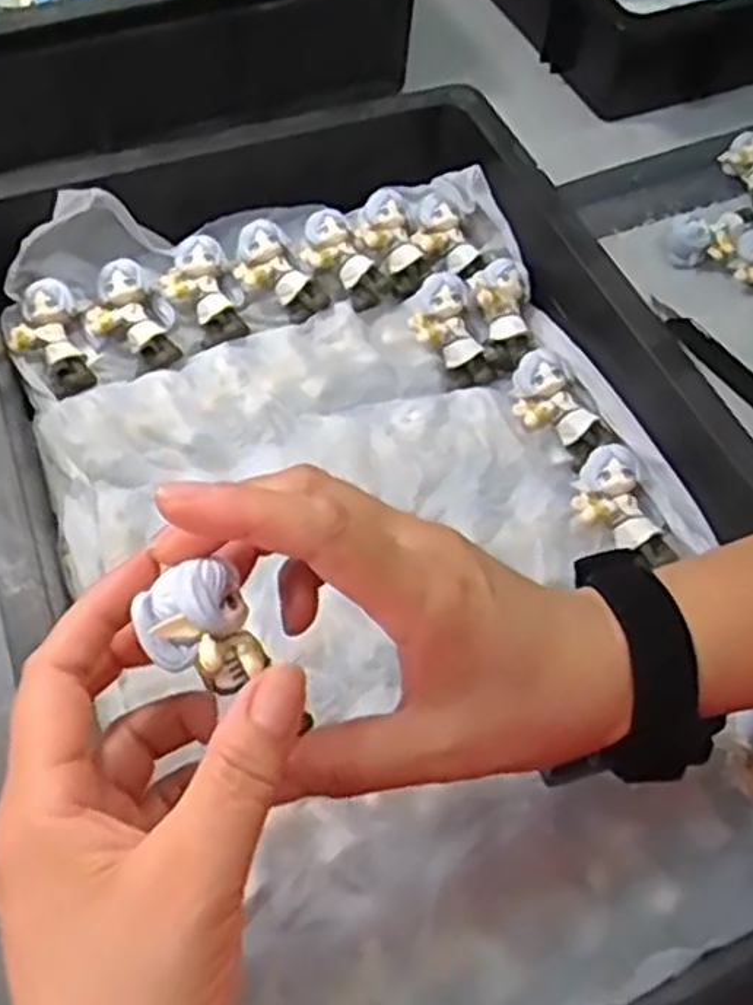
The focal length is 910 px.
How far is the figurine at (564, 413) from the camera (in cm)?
48.3
